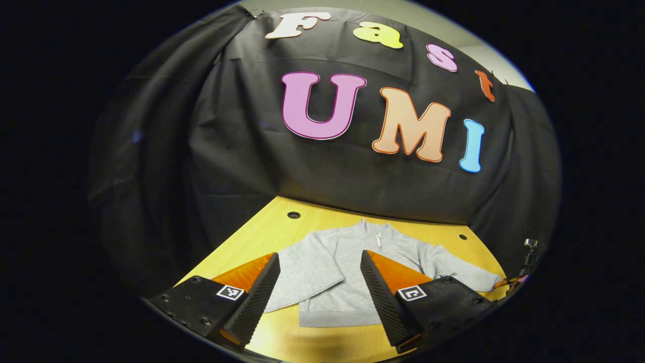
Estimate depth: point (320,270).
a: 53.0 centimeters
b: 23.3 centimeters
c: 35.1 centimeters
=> c
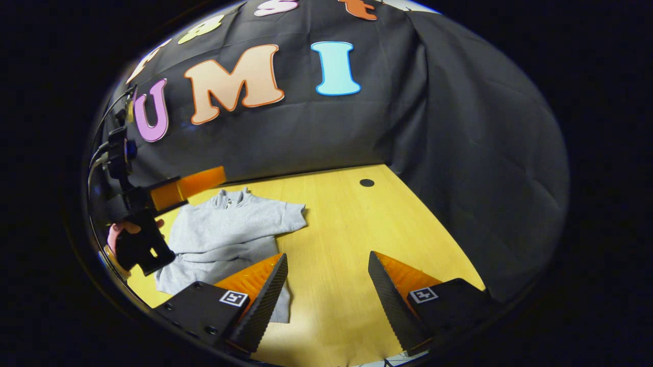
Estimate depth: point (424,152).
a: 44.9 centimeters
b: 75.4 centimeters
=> b
